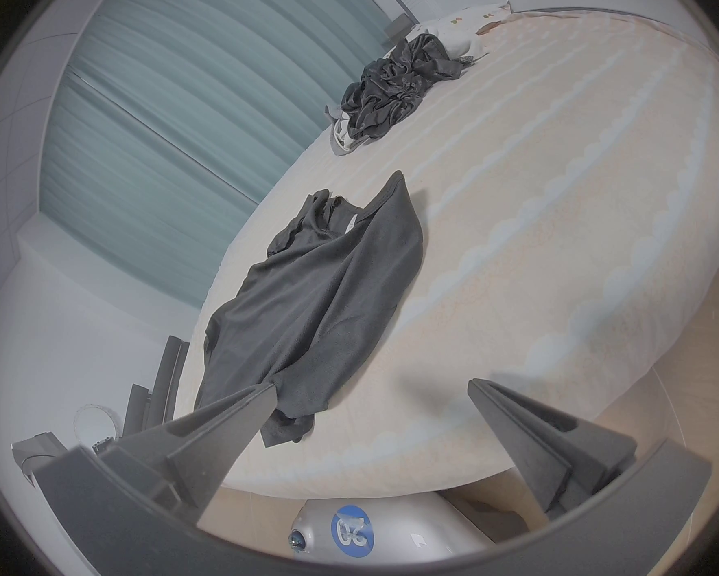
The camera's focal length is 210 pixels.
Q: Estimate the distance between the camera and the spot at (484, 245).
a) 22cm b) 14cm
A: b
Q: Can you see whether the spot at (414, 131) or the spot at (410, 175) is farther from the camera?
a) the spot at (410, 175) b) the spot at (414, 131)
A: b
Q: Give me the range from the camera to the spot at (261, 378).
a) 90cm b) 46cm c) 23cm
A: c
